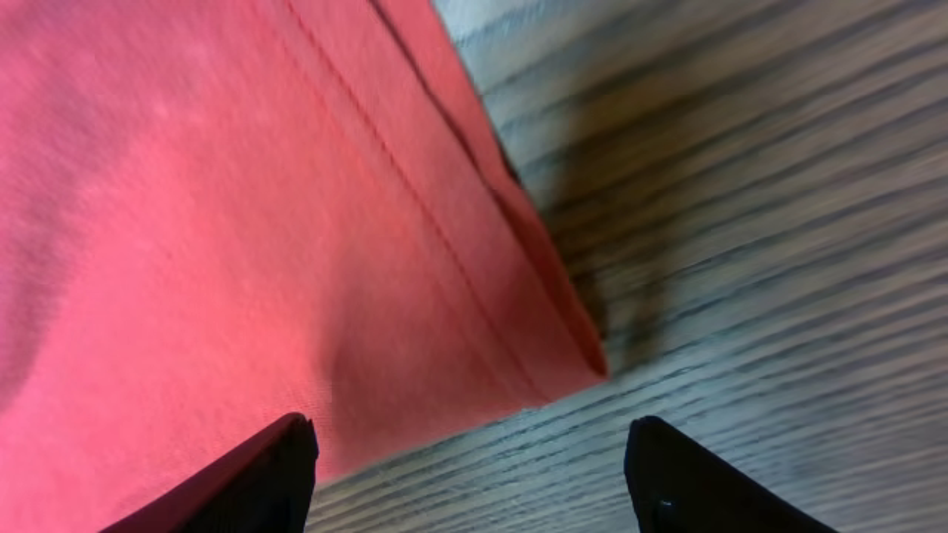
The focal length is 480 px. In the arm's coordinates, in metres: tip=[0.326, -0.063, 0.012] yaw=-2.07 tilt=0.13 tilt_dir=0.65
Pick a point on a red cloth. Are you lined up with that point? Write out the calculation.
Red cloth: pixel (277, 256)
Going straight down, the gripper lands at: (479, 378)
Error right in the picture ≈ -0.047 m
Error up in the picture ≈ 0.028 m
Picture right, in the arm's axes = (cos(yaw), sin(yaw)) = (cos(-2.07), sin(-2.07)) = (-0.479, -0.878)
Picture up, in the arm's axes = (-sin(yaw), cos(yaw)) = (0.878, -0.479)
Move = error right × picture right + error up × picture up = -0.047 × (-0.479, -0.878) + 0.028 × (0.878, -0.479) = (0.047, 0.028) m
Target = tip + move = (0.326, -0.063) + (0.047, 0.028) = (0.373, -0.035) m
Length of the move = √(0.047² + 0.028²) = 0.055 m
Lined up (within 0.02 m)? 0.055 ≥ 0.02, so no
